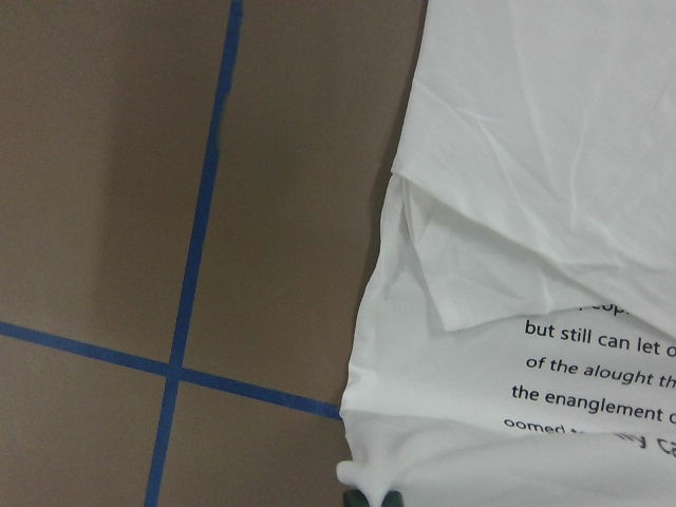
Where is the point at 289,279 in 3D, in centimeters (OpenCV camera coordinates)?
(-3.4, 1.6, 34.2)

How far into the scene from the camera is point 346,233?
33.5cm

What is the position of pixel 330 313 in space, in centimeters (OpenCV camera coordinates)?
(-0.6, 3.9, 34.1)

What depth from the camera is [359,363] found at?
34.0cm

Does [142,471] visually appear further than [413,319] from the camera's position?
Yes

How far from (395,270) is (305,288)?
2.49 inches

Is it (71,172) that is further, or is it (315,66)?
(71,172)

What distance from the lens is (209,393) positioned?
355 mm

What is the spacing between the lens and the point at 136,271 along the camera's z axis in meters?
0.354

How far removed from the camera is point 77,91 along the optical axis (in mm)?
348

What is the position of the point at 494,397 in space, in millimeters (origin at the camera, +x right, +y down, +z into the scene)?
(106, 95, 332)

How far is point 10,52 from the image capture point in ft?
1.150

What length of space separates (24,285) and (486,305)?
0.336m

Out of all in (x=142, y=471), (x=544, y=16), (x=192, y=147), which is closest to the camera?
(x=544, y=16)

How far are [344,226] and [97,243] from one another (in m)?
0.180

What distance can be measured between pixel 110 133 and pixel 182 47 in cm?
7.9

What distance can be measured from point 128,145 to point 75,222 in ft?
0.228

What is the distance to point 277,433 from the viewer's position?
35.2 cm

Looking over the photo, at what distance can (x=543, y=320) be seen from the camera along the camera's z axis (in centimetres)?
32.5

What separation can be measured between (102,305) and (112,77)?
16.3 cm

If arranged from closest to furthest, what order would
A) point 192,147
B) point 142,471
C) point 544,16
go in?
point 544,16 → point 192,147 → point 142,471

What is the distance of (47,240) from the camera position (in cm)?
36.1

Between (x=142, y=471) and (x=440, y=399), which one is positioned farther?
(x=142, y=471)
